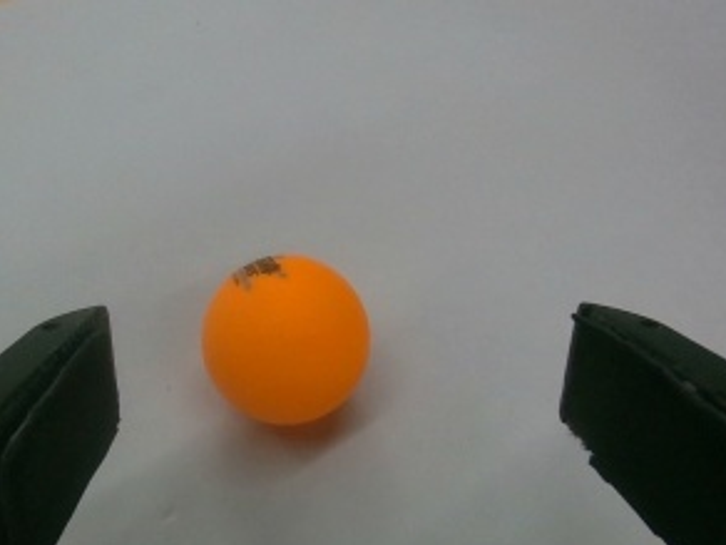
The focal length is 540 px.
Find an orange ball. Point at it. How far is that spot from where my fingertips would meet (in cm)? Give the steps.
Where the fingertips would meet: at (332, 334), depth ≈ 11.4 cm
Orange ball: at (287, 339), depth ≈ 11.4 cm
Forward = object depth - fingertip depth = 11.4 - 11.4 = 0.0 cm
Right of the fingertips ≈ -0.9 cm
Down from the fingertips ≈ 0.1 cm
Total distance = √(forward² + right² + down²) = √(0.0² + (-0.9)² + 0.1²) = 0.9 cm
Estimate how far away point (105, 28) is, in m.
0.228
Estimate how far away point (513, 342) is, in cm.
15.9
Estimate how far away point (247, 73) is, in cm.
21.9
